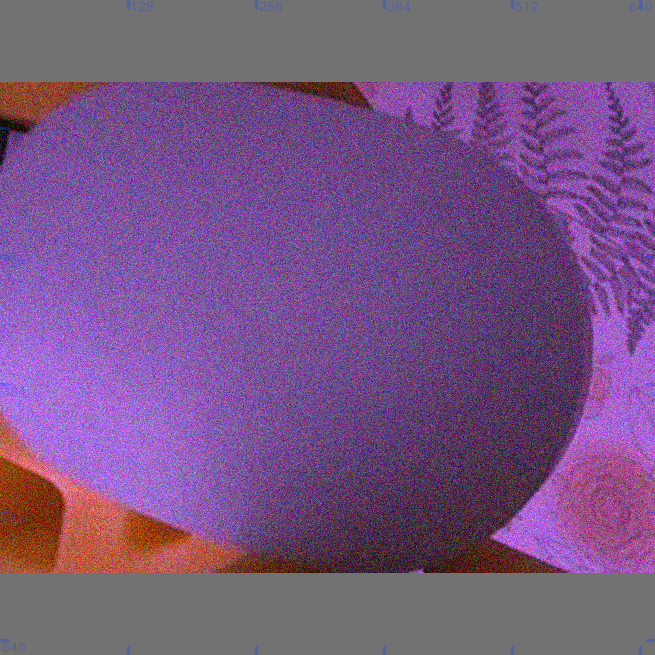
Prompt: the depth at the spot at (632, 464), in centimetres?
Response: About 32.4 cm

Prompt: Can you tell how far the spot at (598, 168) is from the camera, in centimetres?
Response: About 32.6 cm

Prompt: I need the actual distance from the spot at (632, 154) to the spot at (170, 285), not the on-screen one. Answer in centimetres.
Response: About 27.2 cm

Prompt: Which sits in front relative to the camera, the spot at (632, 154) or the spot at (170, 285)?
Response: The spot at (170, 285)

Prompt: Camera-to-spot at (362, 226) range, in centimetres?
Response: About 7.7 cm

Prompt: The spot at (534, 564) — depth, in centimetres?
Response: About 8.4 cm

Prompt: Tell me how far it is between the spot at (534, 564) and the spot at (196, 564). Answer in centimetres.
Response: About 3.5 cm

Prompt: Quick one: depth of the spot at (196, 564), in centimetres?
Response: About 9.8 cm

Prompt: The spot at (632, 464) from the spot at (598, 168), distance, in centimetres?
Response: About 10.4 cm

